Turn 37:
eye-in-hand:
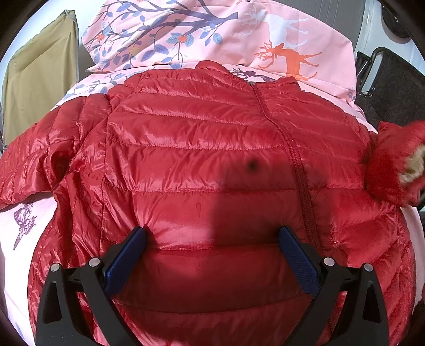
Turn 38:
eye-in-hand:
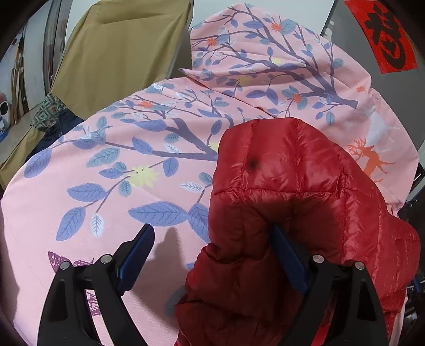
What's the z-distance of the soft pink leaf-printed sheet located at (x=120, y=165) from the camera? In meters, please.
Approximately 0.162m.
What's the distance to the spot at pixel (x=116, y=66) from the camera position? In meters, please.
I'd estimate 0.340m.
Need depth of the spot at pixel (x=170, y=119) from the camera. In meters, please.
Looks like 0.209m.
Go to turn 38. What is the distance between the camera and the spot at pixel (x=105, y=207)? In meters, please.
I'd say 0.127m.
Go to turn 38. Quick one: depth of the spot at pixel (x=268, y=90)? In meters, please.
0.367m from the camera.
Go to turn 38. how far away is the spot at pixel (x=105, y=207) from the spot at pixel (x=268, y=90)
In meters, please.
I'd say 0.433m.
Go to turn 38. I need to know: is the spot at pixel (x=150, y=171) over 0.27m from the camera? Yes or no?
No.
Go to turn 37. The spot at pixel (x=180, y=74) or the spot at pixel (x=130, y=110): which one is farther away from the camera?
That's the spot at pixel (x=180, y=74).
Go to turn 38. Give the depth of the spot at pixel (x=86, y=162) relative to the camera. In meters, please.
Roughly 0.147m.
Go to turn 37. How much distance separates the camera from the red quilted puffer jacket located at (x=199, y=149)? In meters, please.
Close to 0.141m.
